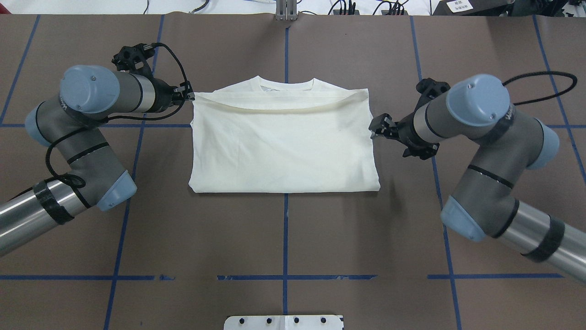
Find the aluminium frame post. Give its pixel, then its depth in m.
(286, 10), 0.991 m
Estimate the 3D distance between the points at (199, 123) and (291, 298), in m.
0.511
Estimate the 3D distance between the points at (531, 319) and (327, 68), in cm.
82.0
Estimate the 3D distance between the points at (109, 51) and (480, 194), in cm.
105.0
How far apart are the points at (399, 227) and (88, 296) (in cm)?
75.5
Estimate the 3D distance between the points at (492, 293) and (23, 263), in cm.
111.1
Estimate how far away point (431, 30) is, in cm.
102.4
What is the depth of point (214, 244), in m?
0.787
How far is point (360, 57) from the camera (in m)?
0.984
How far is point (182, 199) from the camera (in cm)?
82.0
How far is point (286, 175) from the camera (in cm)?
83.2
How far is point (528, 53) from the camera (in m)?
0.993
